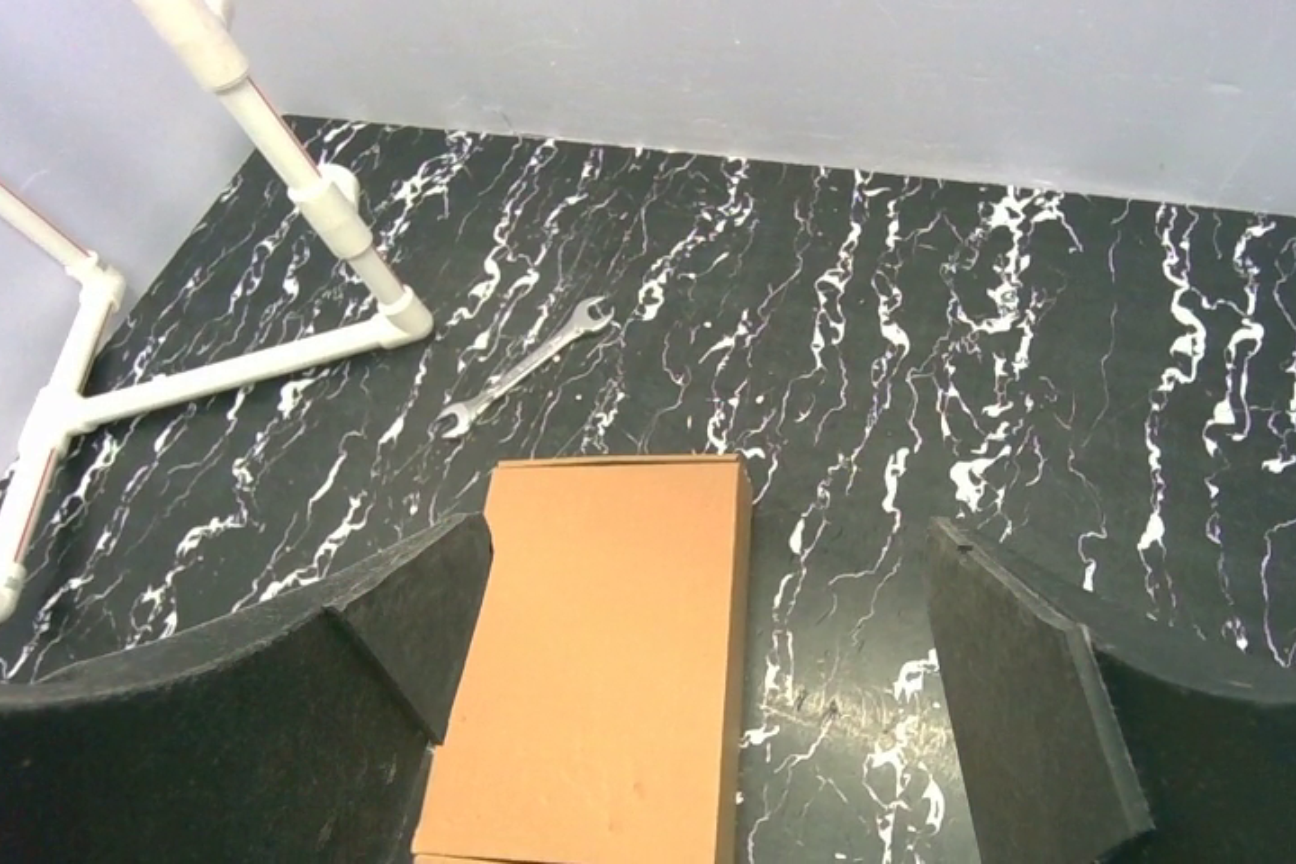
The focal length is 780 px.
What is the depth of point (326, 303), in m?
0.77
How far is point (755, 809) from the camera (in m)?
0.49
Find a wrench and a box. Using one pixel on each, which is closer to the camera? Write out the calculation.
Wrench: at (456, 418), depth: about 67.3 cm
Box: at (589, 751), depth: about 46.5 cm
Depths: 46.5 < 67.3
Closer to the camera: box
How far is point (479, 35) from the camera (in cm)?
73.8
